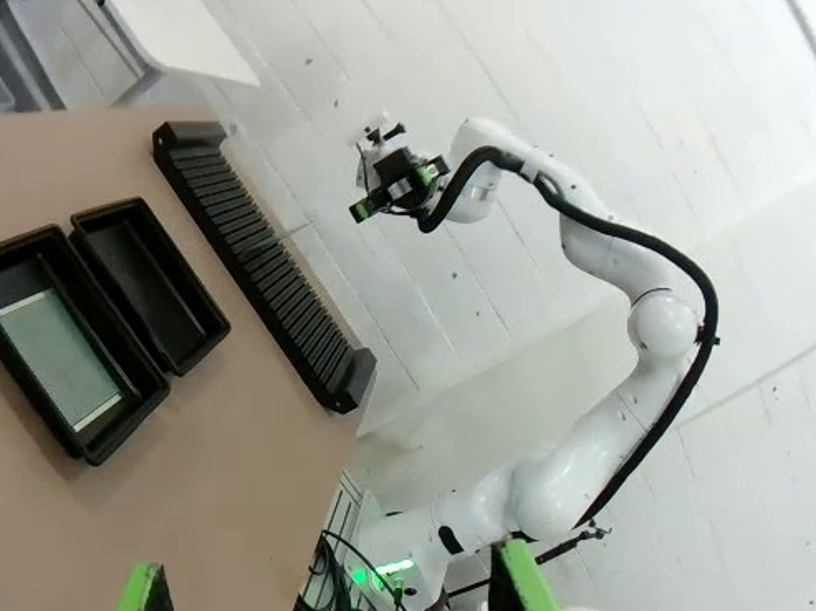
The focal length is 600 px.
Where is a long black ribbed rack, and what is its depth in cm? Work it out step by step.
Location: (336, 370)
Edges: (175, 124), (360, 403)
Apparent size = sqrt((360 - 175)^2 + (403 - 124)^2) = 335 px
Actual size ≈ 46.1 cm
Distance from the camera = focal length * actual size / apparent size = 600 * 46.1 / 335 = 82.6 cm
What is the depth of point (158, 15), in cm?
102.3
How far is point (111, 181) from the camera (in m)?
0.63
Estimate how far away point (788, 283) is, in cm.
156.2
